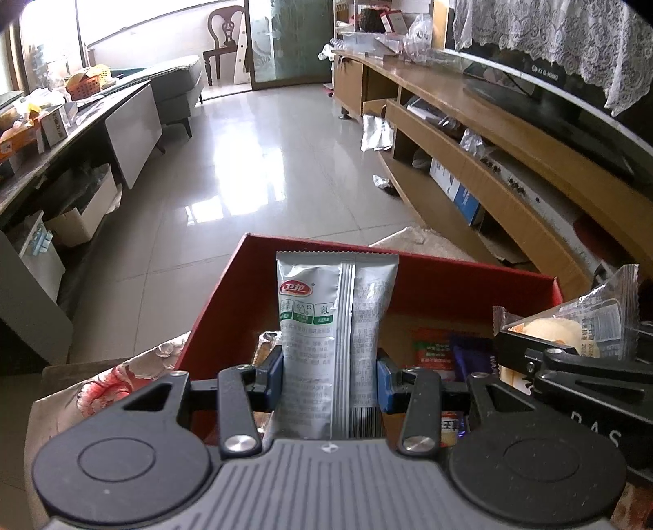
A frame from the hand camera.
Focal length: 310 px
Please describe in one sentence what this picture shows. A black gripper is positioned around an upright packet at an open box, in a living room with a tiled floor, a wooden television stand and a low table.
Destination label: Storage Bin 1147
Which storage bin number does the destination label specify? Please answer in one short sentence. The label specifies storage bin 1147.
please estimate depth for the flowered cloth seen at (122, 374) 23.0 centimetres.
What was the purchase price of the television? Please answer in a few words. The photo cannot show that.
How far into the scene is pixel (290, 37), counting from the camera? 183.1 centimetres.
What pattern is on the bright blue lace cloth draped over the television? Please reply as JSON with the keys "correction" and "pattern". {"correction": "The lace cloth is white or pale grey, not bright blue.", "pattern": "floral lace"}
